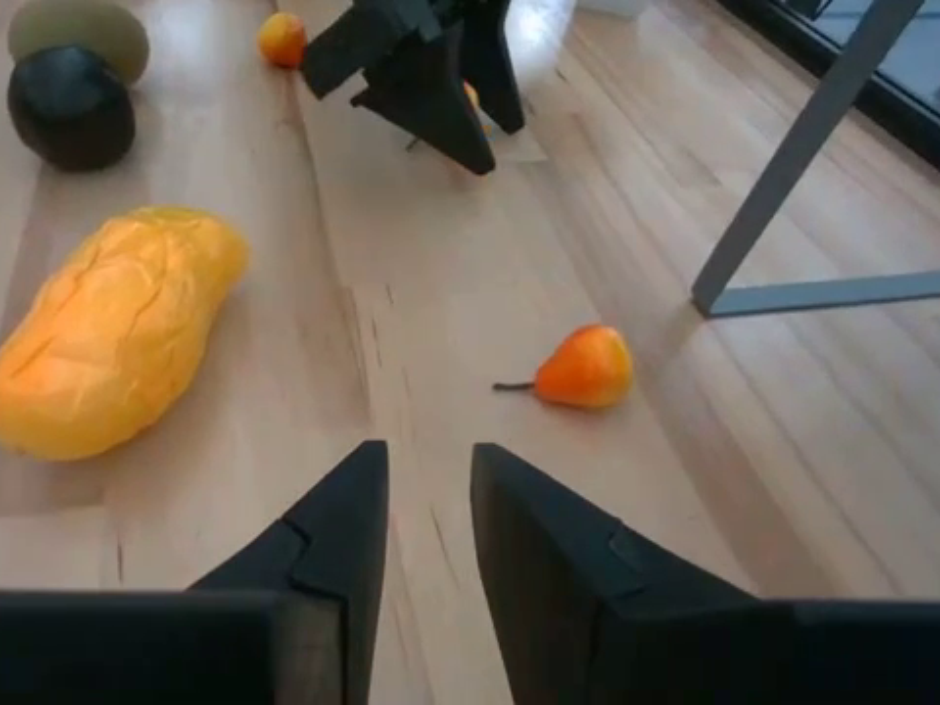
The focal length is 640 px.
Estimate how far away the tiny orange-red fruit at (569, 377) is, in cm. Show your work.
Real span ≈ 2.5 cm
Edge pixels: (552, 352), (591, 408)
Span in the image = √((591 − 552)² + (408 − 352)²) = 68 px
Depth = focal length × real span / span in the image = 640 × 2.5 / 68 = 23.5 cm
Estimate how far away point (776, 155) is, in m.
0.237
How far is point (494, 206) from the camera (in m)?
0.331
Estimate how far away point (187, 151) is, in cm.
34.1
